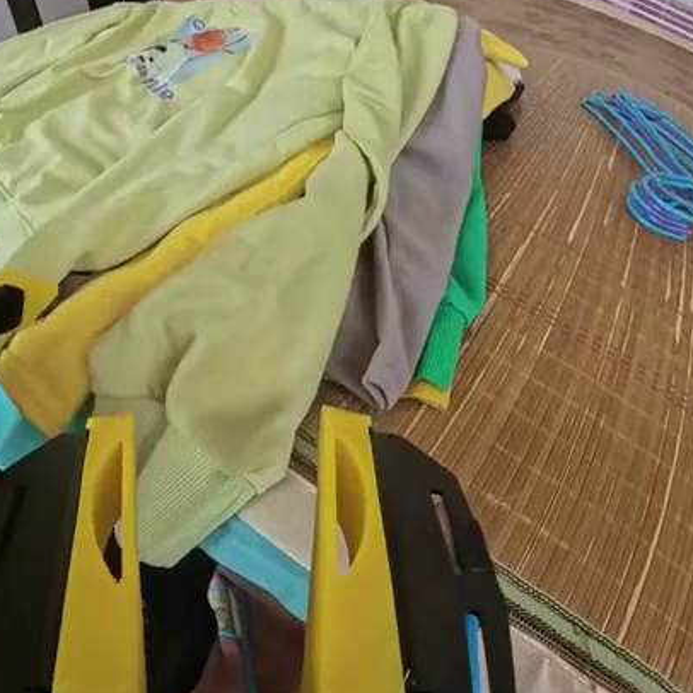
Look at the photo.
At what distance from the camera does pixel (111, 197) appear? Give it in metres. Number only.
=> 0.315
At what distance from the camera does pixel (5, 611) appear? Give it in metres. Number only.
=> 0.052
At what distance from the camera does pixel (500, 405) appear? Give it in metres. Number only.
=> 0.310
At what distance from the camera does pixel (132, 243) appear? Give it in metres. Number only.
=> 0.302
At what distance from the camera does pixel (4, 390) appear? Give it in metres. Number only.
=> 0.230
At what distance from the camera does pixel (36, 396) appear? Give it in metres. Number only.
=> 0.232
